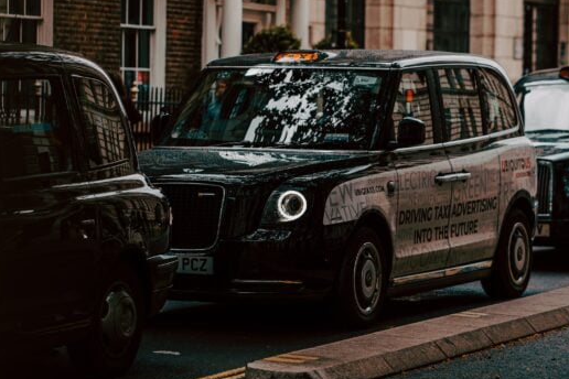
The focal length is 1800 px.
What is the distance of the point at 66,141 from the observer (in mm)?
9718

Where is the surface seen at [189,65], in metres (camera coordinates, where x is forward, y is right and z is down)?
(29.31, -1.55, -2.02)

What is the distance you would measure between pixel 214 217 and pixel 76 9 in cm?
1518

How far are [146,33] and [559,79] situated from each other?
36.9ft

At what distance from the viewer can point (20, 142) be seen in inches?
366

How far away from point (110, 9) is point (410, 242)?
603 inches

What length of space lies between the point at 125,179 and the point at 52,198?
3.03 ft

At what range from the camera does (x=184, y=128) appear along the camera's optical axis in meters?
13.3

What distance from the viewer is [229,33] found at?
96.5 feet

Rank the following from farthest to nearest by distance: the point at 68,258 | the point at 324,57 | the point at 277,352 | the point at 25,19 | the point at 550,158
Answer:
1. the point at 25,19
2. the point at 550,158
3. the point at 324,57
4. the point at 277,352
5. the point at 68,258

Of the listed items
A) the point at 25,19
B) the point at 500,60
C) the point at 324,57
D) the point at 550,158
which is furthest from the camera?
the point at 500,60

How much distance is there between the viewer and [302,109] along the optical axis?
12996mm

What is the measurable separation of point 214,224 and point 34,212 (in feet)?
9.28

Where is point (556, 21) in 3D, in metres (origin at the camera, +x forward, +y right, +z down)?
(41.75, 6.30, -3.90)

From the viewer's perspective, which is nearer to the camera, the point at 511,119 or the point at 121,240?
the point at 121,240

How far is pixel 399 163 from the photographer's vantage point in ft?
42.0

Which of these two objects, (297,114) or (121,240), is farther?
(297,114)

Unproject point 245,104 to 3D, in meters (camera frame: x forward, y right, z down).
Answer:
(13.24, -0.29, -0.63)

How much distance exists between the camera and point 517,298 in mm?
14204

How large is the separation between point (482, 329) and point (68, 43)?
15.9m

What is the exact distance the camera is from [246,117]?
13.1m

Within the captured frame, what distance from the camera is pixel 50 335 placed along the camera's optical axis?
9.32 m

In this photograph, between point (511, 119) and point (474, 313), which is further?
point (511, 119)
